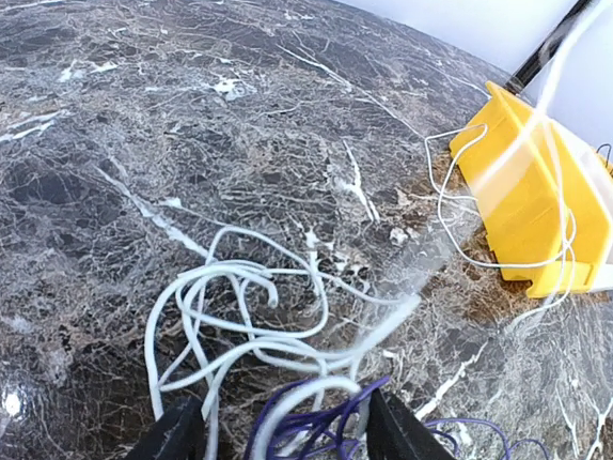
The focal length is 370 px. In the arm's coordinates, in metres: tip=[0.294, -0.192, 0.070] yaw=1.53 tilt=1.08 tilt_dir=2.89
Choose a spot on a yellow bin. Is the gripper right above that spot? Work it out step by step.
Yellow bin: at (517, 203)
Spot straight below the gripper: (232, 424)
Offset right in the picture ≈ 0.202 m
Offset up in the picture ≈ 0.140 m
Picture right, in the arm's axes = (cos(yaw), sin(yaw)) = (cos(1.53), sin(1.53)) = (0.041, 0.999)
Picture up, in the arm's axes = (-sin(yaw), cos(yaw)) = (-0.999, 0.041)
Move = offset right × picture right + offset up × picture up = 0.202 × (0.041, 0.999) + 0.140 × (-0.999, 0.041) = (-0.132, 0.208) m
Target = tip + move = (0.294, -0.192) + (-0.132, 0.208) = (0.162, 0.016) m
Distance to move = √((-0.132)² + 0.208²) = 0.246 m
Lined up (within 0.02 m)? 0.246 ≥ 0.02, so no
